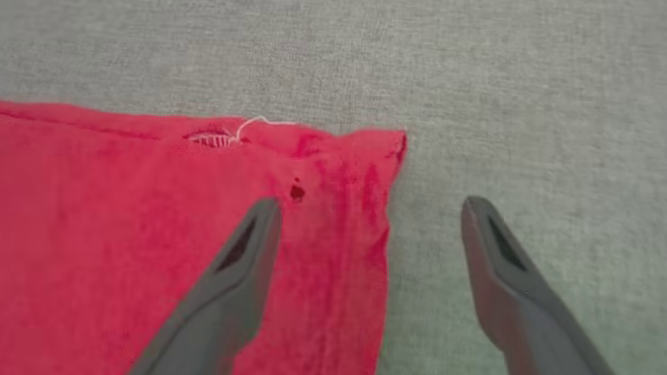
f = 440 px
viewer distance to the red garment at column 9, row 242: 0.170 meters
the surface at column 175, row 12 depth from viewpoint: 0.206 meters
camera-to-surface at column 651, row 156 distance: 0.155 meters
